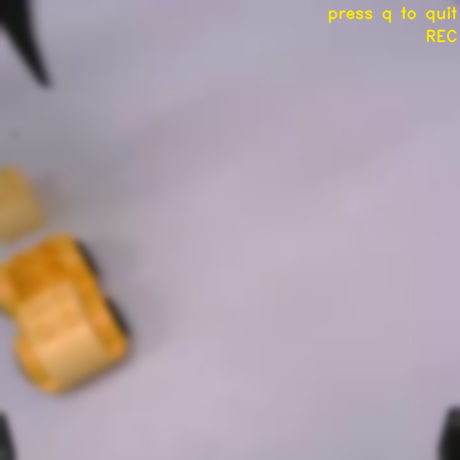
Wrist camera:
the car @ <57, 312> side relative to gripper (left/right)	Left.
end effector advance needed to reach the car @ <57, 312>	13.7cm.
